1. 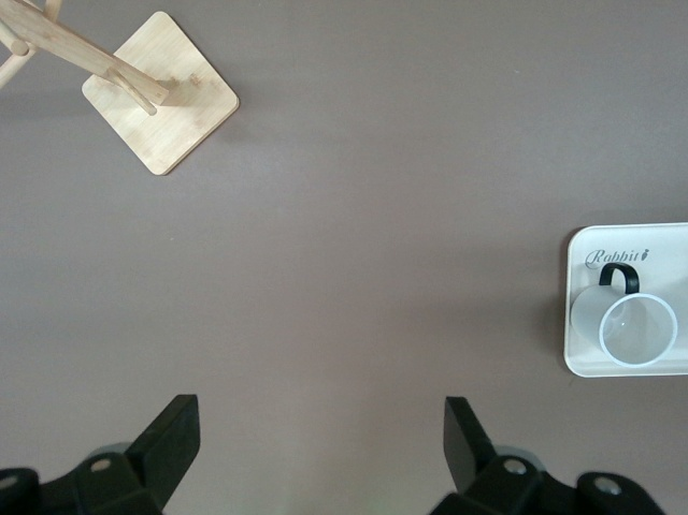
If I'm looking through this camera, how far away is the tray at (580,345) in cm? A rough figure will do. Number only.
60
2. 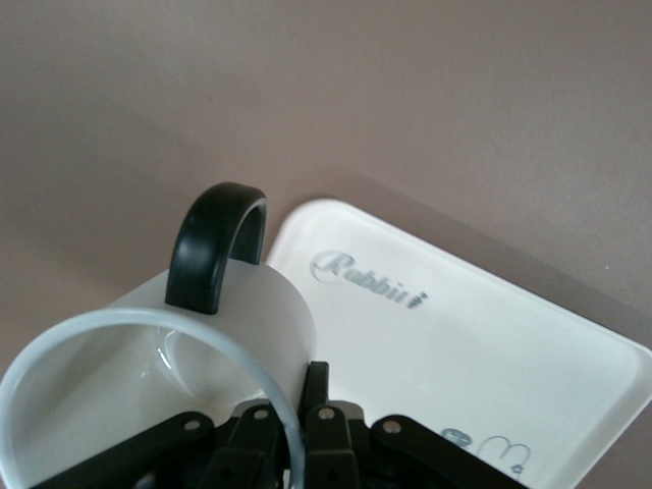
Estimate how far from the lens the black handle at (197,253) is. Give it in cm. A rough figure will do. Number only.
11
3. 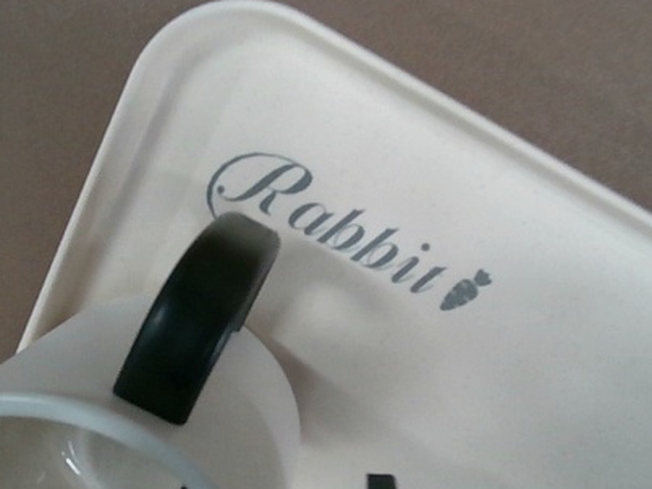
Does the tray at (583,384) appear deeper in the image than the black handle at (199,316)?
yes
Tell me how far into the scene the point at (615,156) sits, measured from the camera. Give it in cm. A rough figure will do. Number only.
18
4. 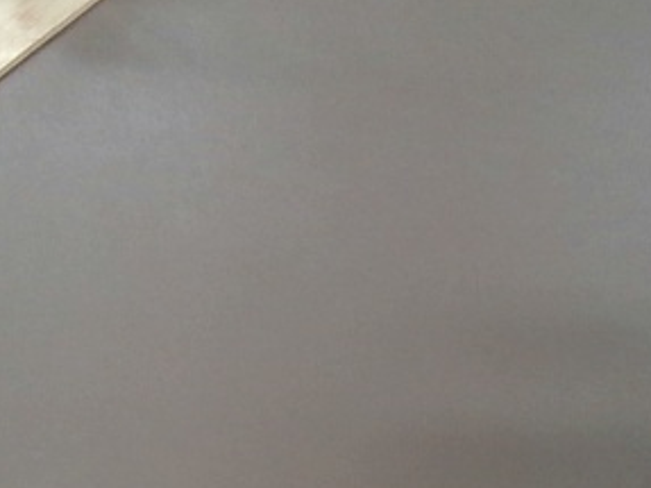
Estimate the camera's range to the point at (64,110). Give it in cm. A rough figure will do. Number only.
60
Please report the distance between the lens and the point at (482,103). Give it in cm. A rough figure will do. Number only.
60
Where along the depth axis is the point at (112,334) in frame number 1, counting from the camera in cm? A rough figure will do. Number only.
63
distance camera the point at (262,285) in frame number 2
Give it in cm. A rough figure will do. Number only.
16
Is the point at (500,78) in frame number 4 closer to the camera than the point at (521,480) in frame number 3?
no
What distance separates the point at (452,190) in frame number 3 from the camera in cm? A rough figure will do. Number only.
18
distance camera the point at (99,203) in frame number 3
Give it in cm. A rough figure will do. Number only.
18
